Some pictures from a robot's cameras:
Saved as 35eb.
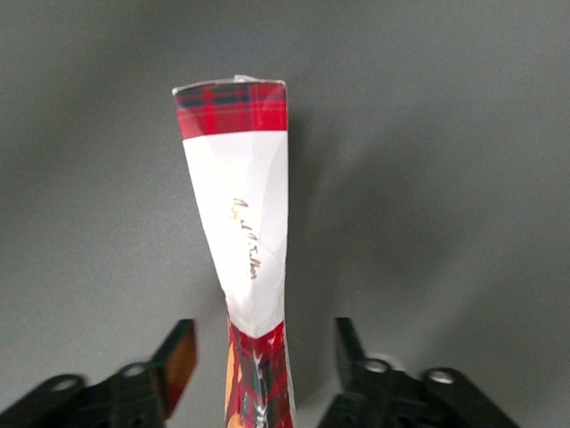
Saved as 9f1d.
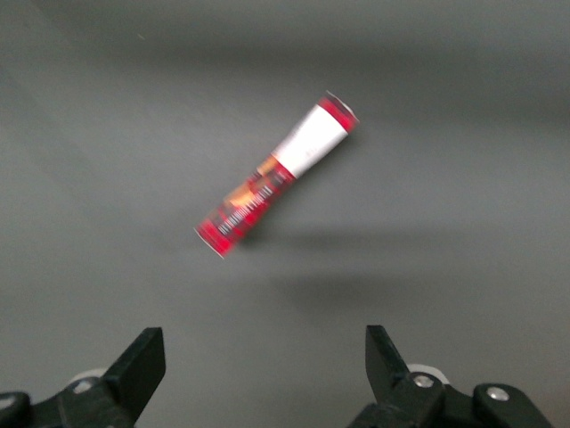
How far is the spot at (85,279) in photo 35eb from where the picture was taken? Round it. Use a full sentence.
The spot at (85,279) in photo 35eb is at a depth of 23 cm.
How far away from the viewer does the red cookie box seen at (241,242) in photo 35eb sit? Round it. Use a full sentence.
The picture puts the red cookie box seen at (241,242) in photo 35eb at a depth of 12 cm.
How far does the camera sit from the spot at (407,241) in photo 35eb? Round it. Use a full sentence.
The camera is separated from the spot at (407,241) in photo 35eb by 24 cm.
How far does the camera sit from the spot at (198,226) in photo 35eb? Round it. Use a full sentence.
Measured from the camera, the spot at (198,226) in photo 35eb is 23 cm away.
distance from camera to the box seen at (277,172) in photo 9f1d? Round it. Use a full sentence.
The z-distance from the camera to the box seen at (277,172) in photo 9f1d is 37 cm.
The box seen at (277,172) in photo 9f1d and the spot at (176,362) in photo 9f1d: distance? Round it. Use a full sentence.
The vector from the box seen at (277,172) in photo 9f1d to the spot at (176,362) in photo 9f1d has a length of 33 cm.
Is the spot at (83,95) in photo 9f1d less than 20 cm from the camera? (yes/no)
No
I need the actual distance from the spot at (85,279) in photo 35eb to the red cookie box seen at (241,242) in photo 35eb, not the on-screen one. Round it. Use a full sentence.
The real-world distance between the spot at (85,279) in photo 35eb and the red cookie box seen at (241,242) in photo 35eb is approximately 17 cm.
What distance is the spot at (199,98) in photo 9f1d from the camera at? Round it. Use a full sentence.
The spot at (199,98) in photo 9f1d sits 46 cm from the camera.
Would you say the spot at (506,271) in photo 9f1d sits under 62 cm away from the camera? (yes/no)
Yes
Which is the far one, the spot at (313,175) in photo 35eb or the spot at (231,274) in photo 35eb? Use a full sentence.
Comparing the spot at (231,274) in photo 35eb and the spot at (313,175) in photo 35eb, the more distant object is the spot at (313,175) in photo 35eb.
